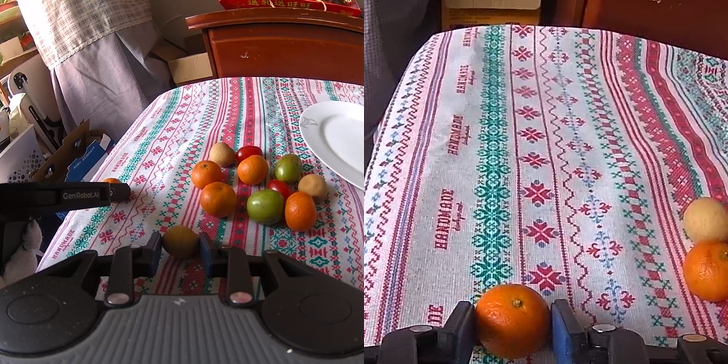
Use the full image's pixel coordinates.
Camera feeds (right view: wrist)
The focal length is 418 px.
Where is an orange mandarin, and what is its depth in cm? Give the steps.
Pixel: (513, 319)
Endpoints: (509, 284), (518, 358)
Size in the image = √((518 − 509)² + (358 − 284)²) = 75 px
True size ≈ 2.8 cm
Distance = focal length × true size / size in the image = 418 × 2.8 / 75 = 15.6 cm
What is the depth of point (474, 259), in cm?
19.6
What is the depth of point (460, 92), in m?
0.296
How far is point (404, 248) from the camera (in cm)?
19.0
